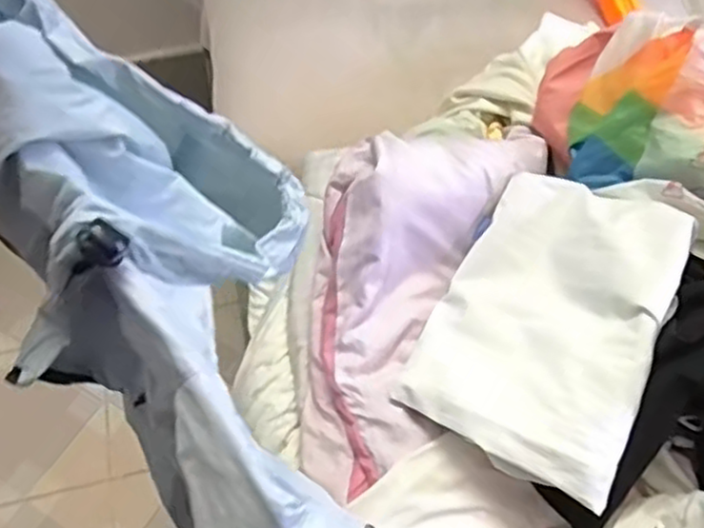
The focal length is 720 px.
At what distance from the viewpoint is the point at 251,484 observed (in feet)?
0.787

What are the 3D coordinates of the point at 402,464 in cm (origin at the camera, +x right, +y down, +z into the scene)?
(4.7, 18.5, 65.1)

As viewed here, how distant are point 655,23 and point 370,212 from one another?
1.168ft

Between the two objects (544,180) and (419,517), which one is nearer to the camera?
(419,517)

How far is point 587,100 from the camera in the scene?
0.765m

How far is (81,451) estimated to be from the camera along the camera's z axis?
1285 mm

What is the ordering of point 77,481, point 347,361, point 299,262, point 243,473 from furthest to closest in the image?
point 77,481, point 299,262, point 347,361, point 243,473

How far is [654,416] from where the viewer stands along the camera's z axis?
584 millimetres

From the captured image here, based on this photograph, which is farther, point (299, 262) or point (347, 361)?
point (299, 262)

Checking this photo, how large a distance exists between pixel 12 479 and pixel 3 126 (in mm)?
1199

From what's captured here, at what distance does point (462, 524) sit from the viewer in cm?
64.1

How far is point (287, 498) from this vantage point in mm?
244

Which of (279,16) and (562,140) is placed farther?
(279,16)

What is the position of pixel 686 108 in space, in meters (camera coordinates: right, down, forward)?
(0.328, -0.152, 0.699)

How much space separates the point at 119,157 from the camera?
284 mm

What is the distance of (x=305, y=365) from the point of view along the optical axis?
2.470ft

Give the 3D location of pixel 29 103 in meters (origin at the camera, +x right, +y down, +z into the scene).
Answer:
(-0.112, -0.055, 0.265)

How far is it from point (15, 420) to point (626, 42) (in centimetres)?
118.7

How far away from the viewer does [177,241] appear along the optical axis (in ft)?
0.901

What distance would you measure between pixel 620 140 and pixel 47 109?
23.91 inches

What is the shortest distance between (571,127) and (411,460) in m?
0.391

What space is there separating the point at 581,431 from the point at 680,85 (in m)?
0.352

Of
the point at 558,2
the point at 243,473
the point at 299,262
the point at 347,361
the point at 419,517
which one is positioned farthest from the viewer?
the point at 558,2
